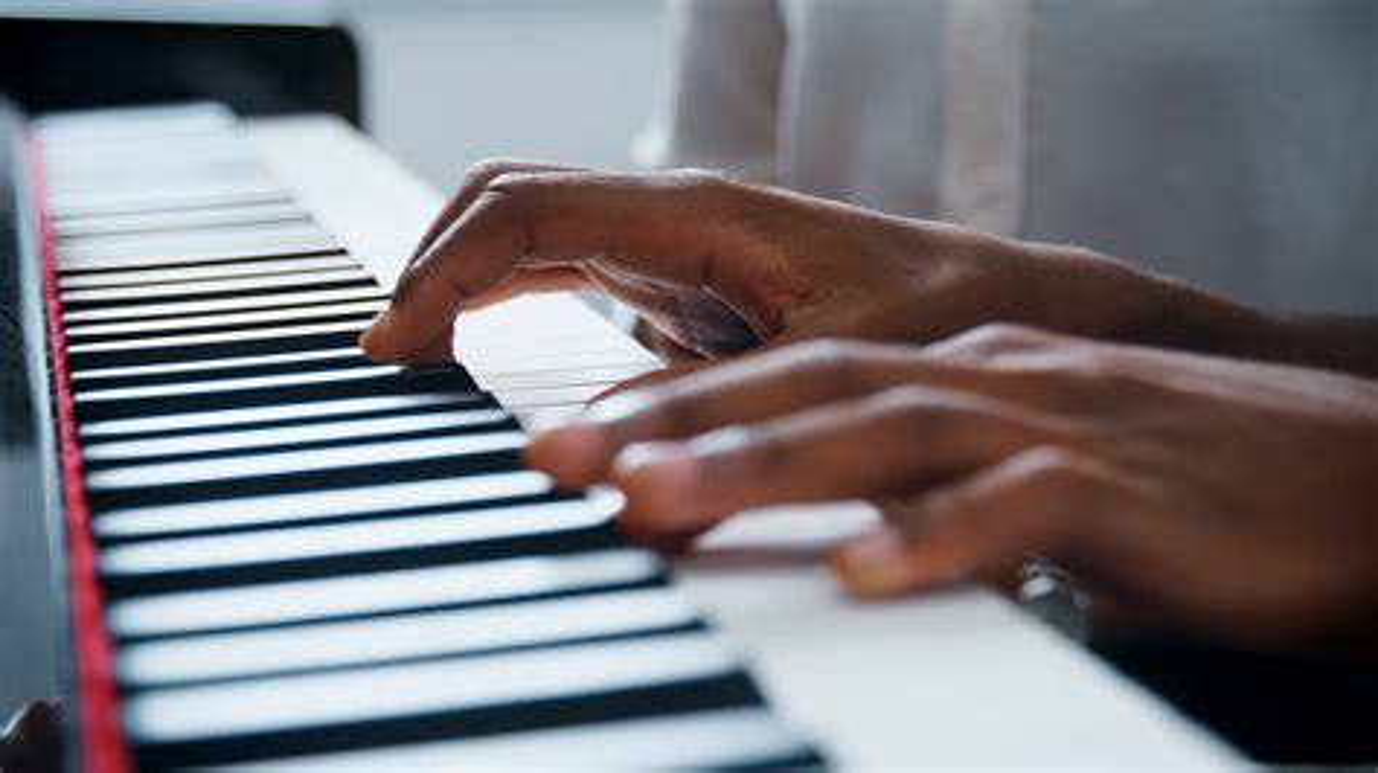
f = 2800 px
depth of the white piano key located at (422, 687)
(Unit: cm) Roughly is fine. I'd estimate 43 cm.
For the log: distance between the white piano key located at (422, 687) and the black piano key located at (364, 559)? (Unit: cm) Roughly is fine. 5 cm or so.
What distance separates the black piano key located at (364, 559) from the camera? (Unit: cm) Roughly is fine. That's 48 cm.
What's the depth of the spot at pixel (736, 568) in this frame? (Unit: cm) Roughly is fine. 47 cm.
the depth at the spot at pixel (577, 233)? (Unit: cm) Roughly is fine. Estimated at 66 cm.
